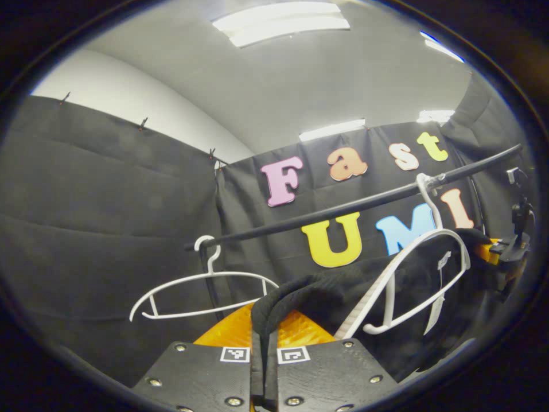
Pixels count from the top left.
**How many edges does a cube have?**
12 edges

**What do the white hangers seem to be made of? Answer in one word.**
Plastic

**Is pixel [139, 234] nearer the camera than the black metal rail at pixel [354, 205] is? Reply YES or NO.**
NO

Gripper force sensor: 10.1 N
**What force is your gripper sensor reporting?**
10.1 N

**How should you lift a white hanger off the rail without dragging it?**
Raise its hook clear first

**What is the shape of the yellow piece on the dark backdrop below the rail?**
The letter U

